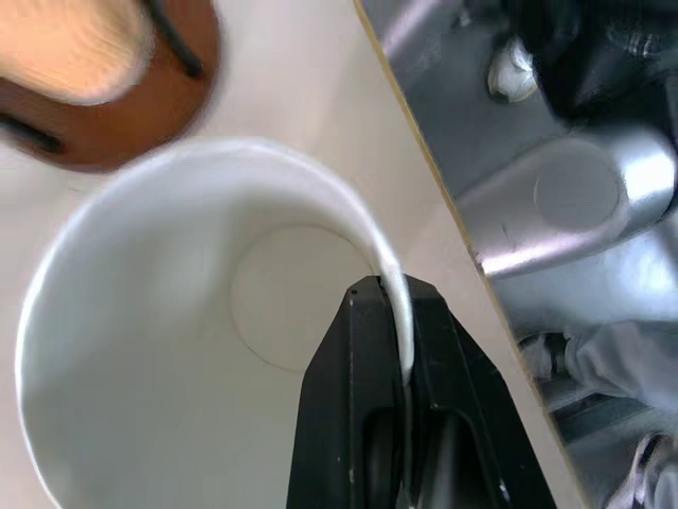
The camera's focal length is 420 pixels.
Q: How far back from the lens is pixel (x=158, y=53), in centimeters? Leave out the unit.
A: 17.7
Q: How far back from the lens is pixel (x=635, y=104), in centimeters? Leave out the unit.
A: 27.6
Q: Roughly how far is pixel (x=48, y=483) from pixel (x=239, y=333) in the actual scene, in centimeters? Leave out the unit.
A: 7.1
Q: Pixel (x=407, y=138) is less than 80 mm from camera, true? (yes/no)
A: no
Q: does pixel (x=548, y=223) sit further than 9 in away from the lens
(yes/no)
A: yes
